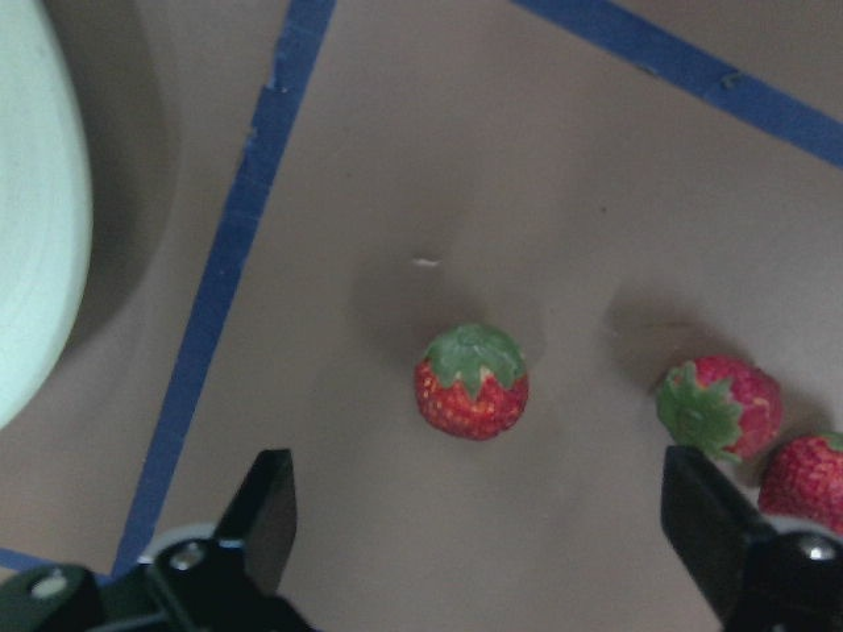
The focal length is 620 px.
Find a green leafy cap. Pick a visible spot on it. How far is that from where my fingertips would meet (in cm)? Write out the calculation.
Where the fingertips would meet: at (476, 463), depth: about 15.9 cm
Green leafy cap: at (461, 354), depth: about 16.2 cm
Forward = object depth - fingertip depth = 16.2 - 15.9 = 0.3 cm
Right of the fingertips: about -0.4 cm
Down from the fingertips: about -2.8 cm
Distance = sqrt(forward^2 + right^2 + down^2) = sqrt(0.3^2 + (-0.4)^2 + (-2.8)^2) = 2.8 cm
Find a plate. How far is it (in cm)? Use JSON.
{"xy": [45, 178], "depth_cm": 14.1}
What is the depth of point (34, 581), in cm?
9.2
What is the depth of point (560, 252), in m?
0.171
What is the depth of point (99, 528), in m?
0.213
